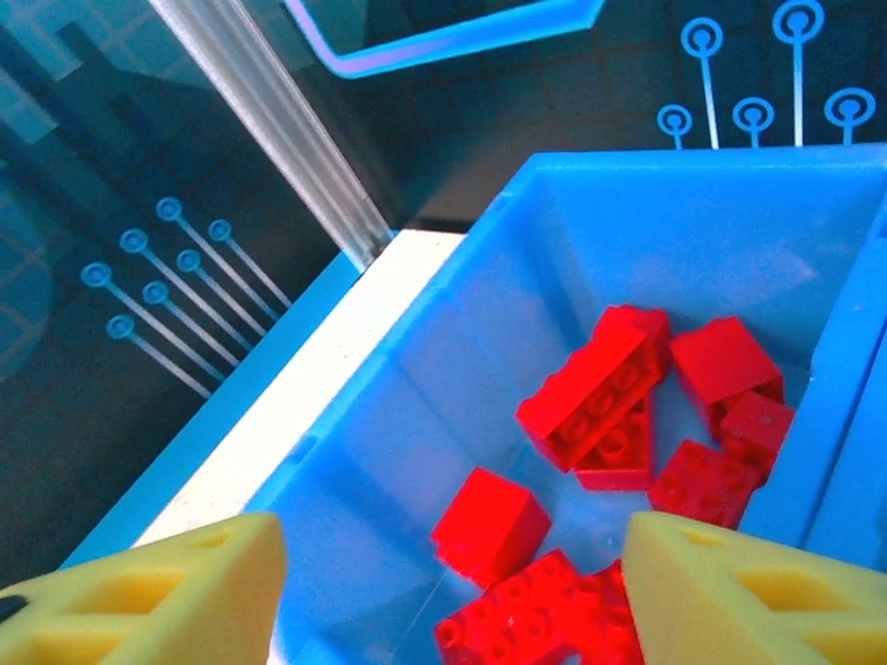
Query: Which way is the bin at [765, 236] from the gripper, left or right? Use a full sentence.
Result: The lateral correction needed for the bin at [765, 236] is to the right.
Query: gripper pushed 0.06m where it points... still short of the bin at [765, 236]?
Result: yes
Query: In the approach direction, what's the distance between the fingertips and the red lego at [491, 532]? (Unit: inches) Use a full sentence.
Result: The forward distance from the fingertips along the gripper's axis to the red lego at [491, 532] is 3.9in.
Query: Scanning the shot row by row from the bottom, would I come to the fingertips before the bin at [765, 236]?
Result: Yes.
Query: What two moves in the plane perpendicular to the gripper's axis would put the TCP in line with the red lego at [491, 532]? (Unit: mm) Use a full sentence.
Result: The sideways and vertical offset from the gripper's axis to the red lego at [491, 532] is 17mm to the right and 102mm down.
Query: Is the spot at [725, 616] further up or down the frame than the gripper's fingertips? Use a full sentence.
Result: The spot at [725, 616] is further down in the frame.
